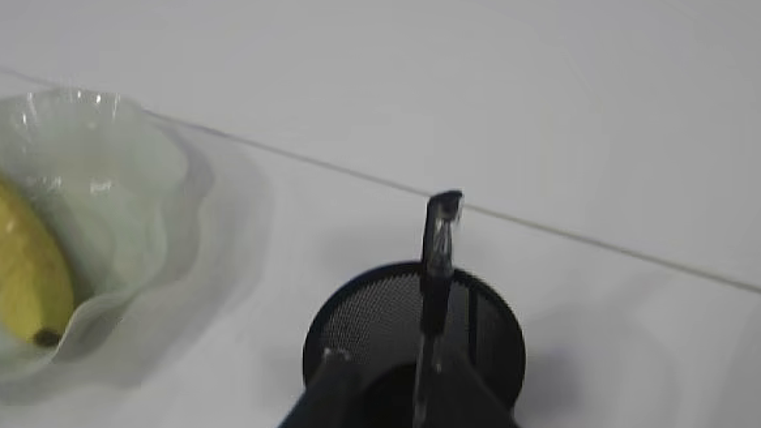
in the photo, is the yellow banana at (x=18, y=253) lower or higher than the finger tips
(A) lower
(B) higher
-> (B) higher
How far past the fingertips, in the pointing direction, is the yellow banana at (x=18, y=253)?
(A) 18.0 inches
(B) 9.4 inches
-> (B) 9.4 inches
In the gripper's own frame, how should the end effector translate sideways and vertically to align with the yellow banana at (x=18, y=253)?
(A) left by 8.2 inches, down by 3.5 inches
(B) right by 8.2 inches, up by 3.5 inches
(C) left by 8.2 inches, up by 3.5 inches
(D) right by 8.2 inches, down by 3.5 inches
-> (A) left by 8.2 inches, down by 3.5 inches
